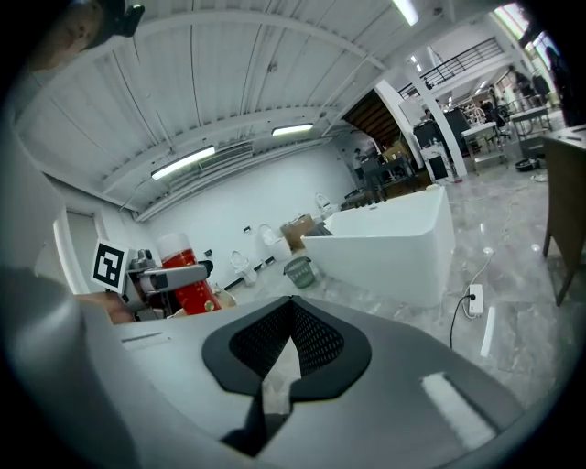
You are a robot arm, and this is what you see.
Q1. Give me the depth of the white freestanding bathtub. In feet, please. Digits only.
A1. 2.1

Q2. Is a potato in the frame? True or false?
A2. False

